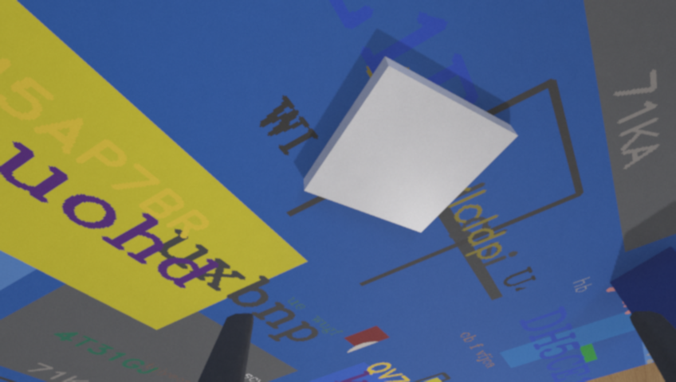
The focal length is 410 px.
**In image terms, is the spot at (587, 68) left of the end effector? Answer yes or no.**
no

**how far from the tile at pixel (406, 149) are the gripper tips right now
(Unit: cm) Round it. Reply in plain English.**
Straight-line range from the fingertips to the tile at pixel (406, 149): 7 cm.

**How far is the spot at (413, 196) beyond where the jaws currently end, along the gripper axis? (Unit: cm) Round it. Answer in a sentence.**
Only counting the approach direction, the spot at (413, 196) is forward of the fingertip plane by 7 cm.

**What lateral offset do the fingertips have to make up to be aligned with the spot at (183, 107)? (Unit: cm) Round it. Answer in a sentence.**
The side offset from the fingertips to the spot at (183, 107) works out to 8 cm to the left.

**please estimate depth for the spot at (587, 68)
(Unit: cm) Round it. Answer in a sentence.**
As far as I can tell, the spot at (587, 68) is 15 cm from the camera.

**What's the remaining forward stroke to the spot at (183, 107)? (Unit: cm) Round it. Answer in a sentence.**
Along where the gripper points, the separation between its tips and the spot at (183, 107) is 7 cm.

